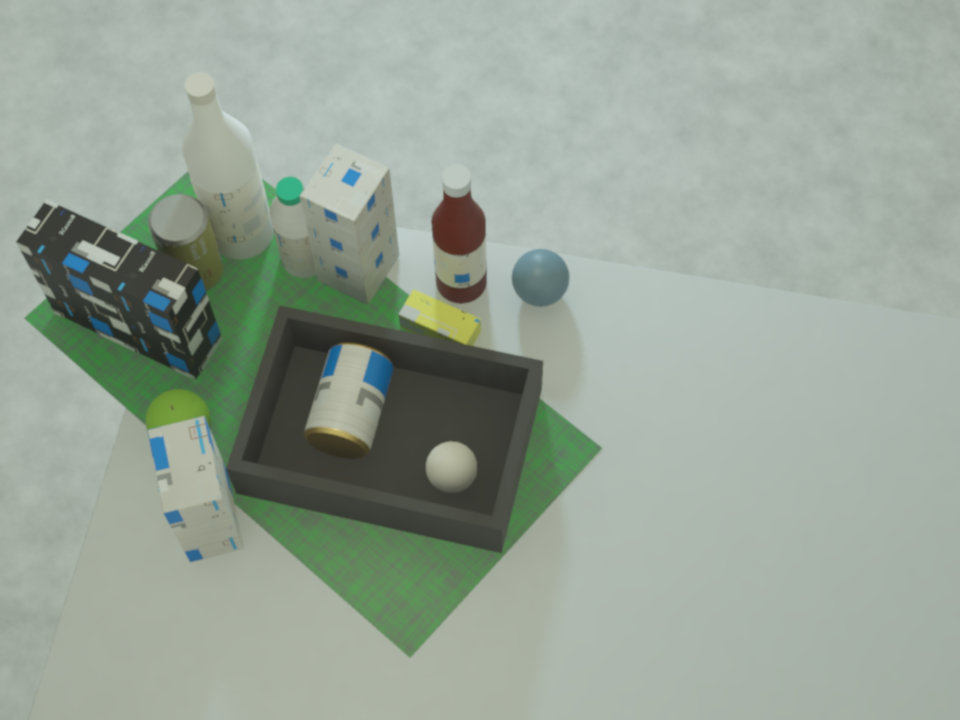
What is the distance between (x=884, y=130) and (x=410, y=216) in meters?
0.87

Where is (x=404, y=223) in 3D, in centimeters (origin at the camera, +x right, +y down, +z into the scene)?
(-13.3, -24.1, 288.0)

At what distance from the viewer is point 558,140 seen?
2.95m

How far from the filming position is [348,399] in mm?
1760

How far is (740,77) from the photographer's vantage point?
300.3 cm

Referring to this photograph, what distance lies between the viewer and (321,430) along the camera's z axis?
1750mm

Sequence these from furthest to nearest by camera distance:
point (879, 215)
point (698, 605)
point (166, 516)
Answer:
point (879, 215)
point (698, 605)
point (166, 516)

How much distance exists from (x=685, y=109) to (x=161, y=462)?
1600 mm

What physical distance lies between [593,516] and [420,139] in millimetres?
1324

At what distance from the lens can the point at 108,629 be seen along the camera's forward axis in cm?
173.4

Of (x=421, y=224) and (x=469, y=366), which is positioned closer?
(x=469, y=366)

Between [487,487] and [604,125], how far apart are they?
1317mm

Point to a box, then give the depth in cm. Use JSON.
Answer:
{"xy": [195, 489], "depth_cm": 163.4}

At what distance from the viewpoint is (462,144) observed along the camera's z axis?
2.95m

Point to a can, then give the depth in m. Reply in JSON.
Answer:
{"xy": [187, 235], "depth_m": 1.797}

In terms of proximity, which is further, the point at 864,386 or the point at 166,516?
the point at 864,386

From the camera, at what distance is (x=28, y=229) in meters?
1.75

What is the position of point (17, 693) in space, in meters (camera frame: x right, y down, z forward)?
(-0.716, 0.516, 2.529)

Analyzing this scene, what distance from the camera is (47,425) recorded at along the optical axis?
2722 mm
